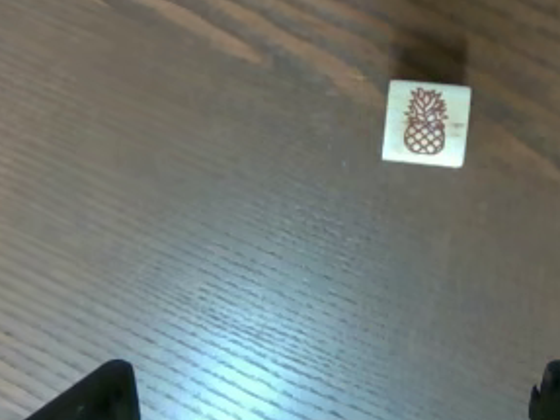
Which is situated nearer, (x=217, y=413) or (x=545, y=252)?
(x=545, y=252)

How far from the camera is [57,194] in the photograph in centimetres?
28.3

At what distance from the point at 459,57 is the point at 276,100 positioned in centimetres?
7.8

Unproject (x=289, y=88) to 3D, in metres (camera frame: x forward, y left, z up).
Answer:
(0.265, -0.004, 0.051)

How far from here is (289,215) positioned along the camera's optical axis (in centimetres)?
26.9

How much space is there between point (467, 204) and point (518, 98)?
48 millimetres

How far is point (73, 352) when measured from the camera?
0.29m

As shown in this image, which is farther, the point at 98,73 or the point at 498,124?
the point at 98,73

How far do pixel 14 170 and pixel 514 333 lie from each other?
22.5cm

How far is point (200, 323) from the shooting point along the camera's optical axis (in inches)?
10.93

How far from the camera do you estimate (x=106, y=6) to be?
274mm

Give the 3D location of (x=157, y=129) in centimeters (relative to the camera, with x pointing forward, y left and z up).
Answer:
(27.5, 5.2, 3.4)

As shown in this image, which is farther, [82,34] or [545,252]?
[82,34]

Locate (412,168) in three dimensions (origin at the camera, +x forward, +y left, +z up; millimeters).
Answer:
(260, -55, 17)

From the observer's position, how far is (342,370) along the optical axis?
0.27 m

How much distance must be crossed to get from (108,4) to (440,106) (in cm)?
14.9

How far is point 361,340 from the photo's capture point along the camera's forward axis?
0.27 metres

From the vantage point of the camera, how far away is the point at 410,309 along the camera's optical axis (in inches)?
10.39

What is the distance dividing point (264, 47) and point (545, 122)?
120 millimetres

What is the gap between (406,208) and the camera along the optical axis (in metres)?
0.26
